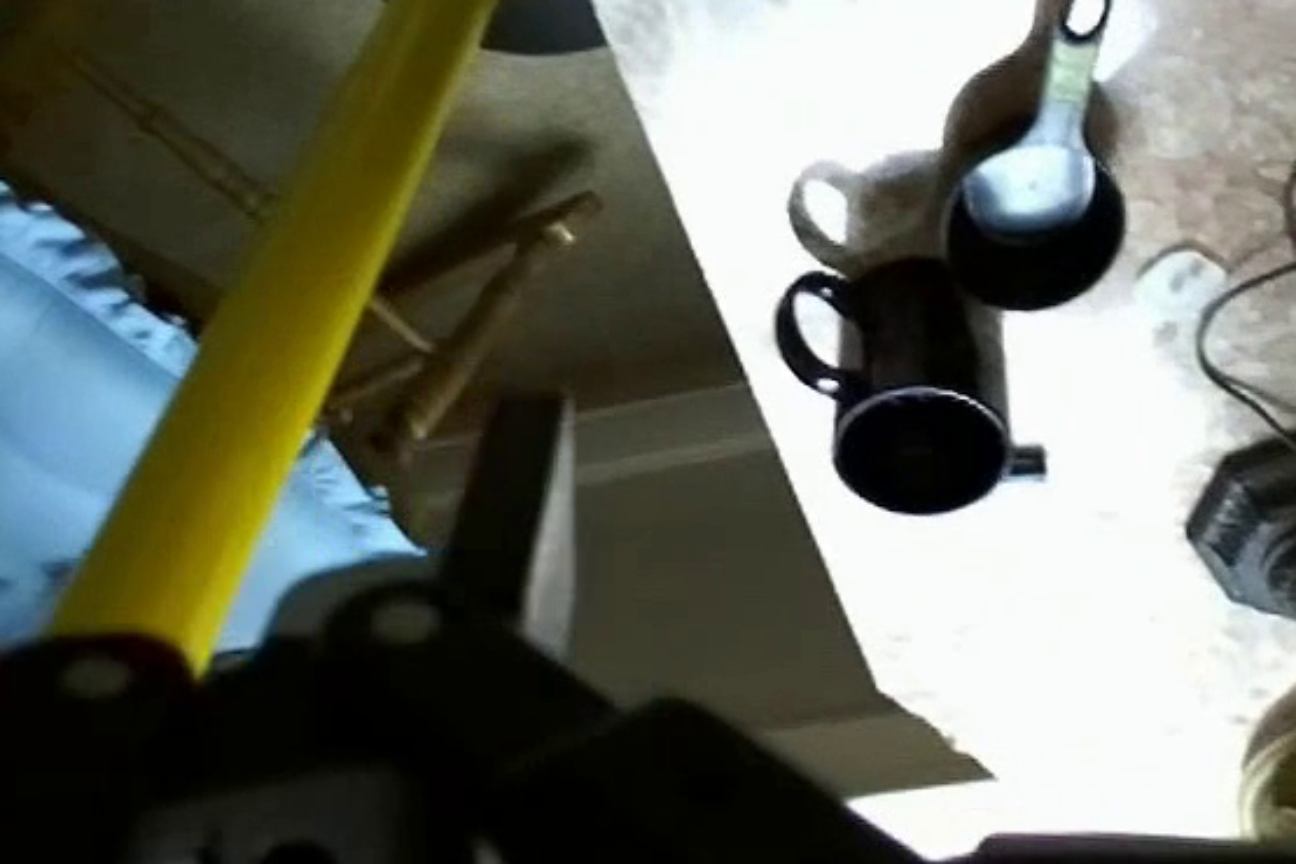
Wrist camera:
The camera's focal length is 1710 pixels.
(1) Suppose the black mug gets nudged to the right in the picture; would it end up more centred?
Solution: No.
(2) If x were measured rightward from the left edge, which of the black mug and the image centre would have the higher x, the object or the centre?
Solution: The object.
